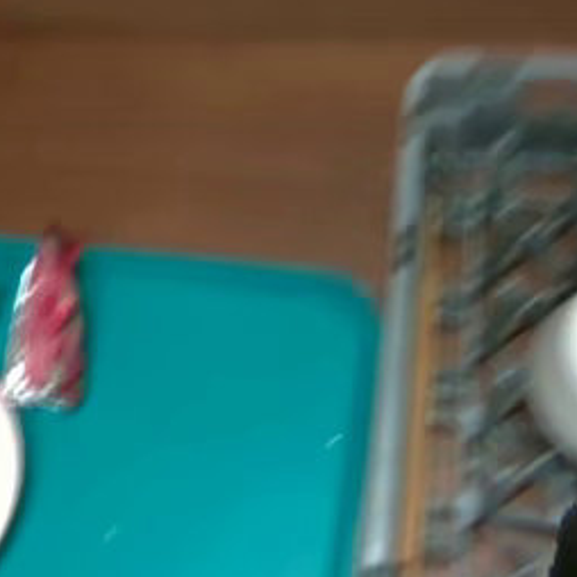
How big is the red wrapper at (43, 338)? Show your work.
True span ≈ 12.4 cm
Endpoints: (43, 237), (43, 405)
Apparent span = 405 - 237 = 168 px
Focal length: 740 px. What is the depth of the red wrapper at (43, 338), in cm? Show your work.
Depth = focal length * true span / apparent span = 740 * 12.4 / 168 = 54.6 cm
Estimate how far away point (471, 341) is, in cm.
47.6
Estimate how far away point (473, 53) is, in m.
0.625
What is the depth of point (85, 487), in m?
0.488
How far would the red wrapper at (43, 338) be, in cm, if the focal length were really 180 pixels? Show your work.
Depth = focal length * true span / apparent span = 180 * 12.4 / 168 = 13.3 cm
